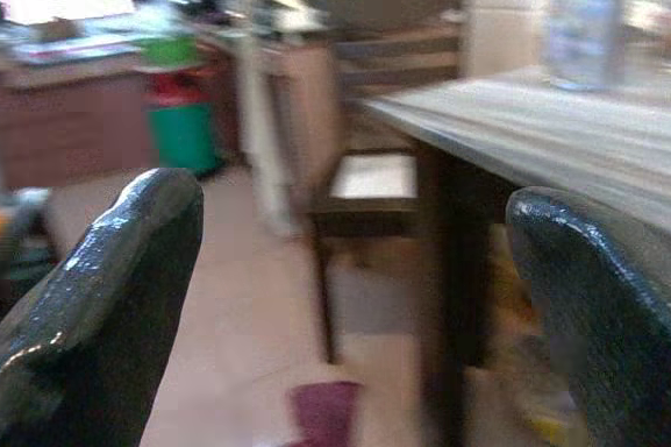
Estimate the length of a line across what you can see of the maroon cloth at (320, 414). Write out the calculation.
Actual span ~ 11.7 cm
Edges: (295, 414), (354, 414)
Span in pixels = 354 - 295 = 59 px
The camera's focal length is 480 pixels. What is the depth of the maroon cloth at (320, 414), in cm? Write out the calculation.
Distance = focal length * actual span / span in pixels = 480 * 11.7 / 59 = 95.2 cm
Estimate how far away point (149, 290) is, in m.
0.071
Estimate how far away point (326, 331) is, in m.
1.028
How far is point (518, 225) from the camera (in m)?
0.098
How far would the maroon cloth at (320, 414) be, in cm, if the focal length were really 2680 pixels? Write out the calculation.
Distance = focal length * actual span / span in pixels = 2680 * 11.7 / 59 = 531.5 cm
